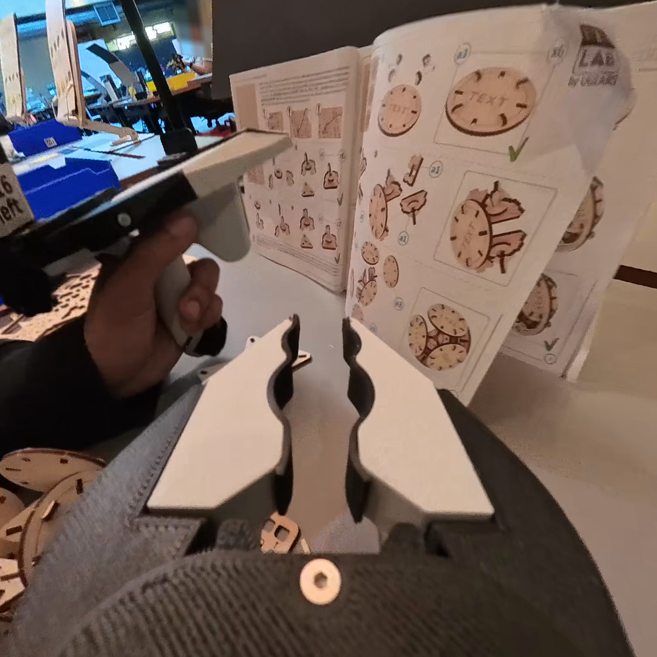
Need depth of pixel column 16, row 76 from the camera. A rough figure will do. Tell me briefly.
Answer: In this image, the depth of pixel column 16, row 76 is roughly 70 inches.
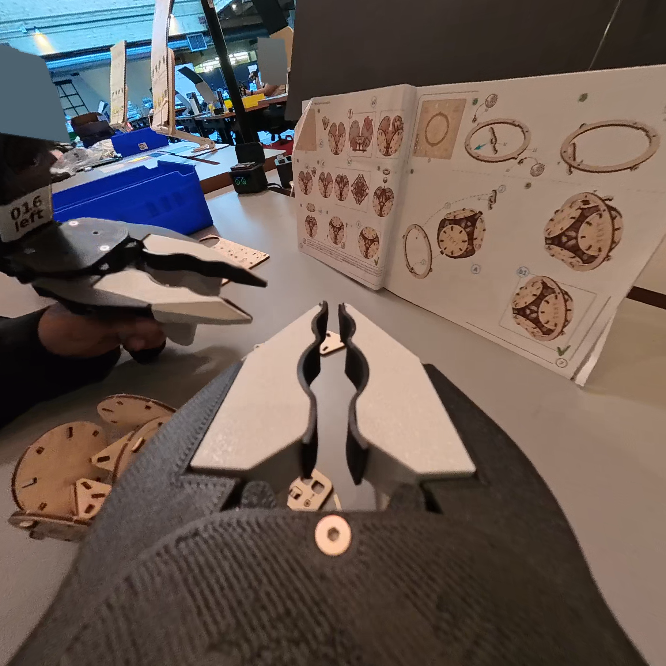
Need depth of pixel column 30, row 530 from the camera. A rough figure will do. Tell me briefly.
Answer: In this image, the depth of pixel column 30, row 530 is roughly 5 inches.
